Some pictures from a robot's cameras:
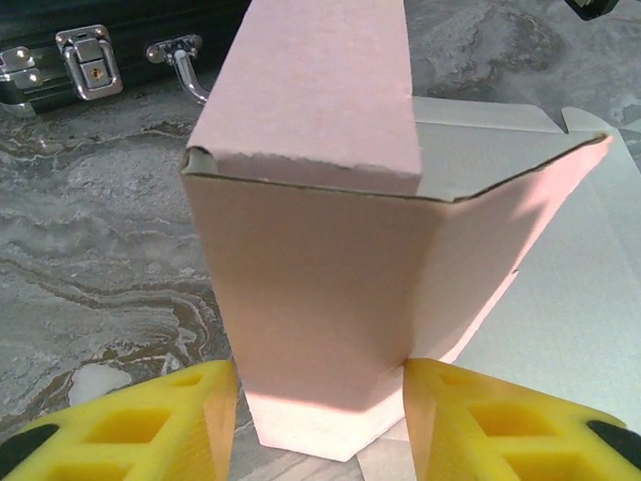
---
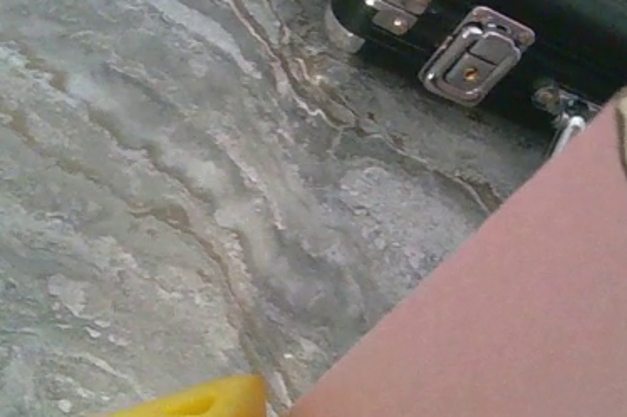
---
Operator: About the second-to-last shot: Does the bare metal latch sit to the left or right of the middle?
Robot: left
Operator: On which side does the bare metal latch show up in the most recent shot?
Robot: right
